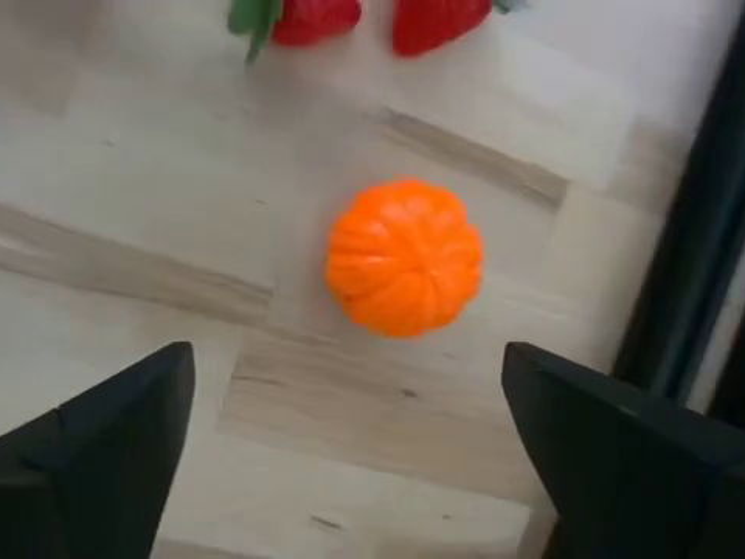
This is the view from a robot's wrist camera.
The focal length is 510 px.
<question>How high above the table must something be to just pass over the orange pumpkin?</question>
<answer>It reaches 3.6cm.</answer>
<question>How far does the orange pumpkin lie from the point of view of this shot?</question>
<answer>About 15.4cm.</answer>
